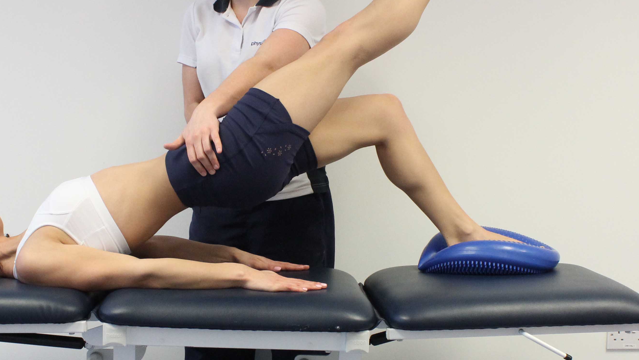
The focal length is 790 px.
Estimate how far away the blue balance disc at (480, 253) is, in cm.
156.2
